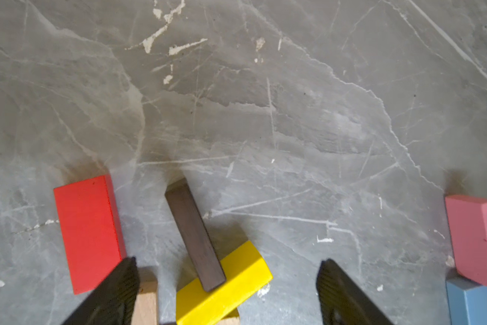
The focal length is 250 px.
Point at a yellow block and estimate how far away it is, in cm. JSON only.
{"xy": [202, 309], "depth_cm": 15.0}
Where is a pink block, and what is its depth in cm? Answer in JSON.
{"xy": [473, 214], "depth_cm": 19.4}
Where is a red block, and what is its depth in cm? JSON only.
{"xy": [89, 222], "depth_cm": 15.2}
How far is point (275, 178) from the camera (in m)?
0.189
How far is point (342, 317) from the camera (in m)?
0.078
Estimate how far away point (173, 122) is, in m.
0.179
